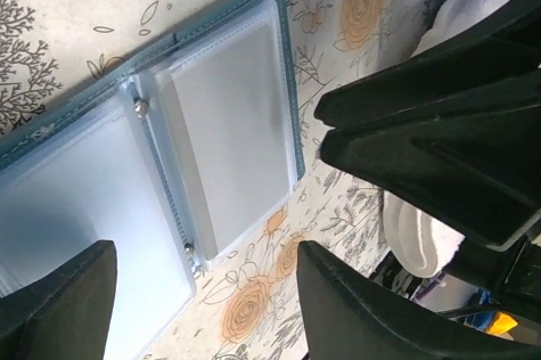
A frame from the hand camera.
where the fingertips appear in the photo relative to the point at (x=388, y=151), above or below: below
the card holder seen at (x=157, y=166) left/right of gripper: left
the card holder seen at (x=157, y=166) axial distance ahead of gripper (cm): 3
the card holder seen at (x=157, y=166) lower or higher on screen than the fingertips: higher
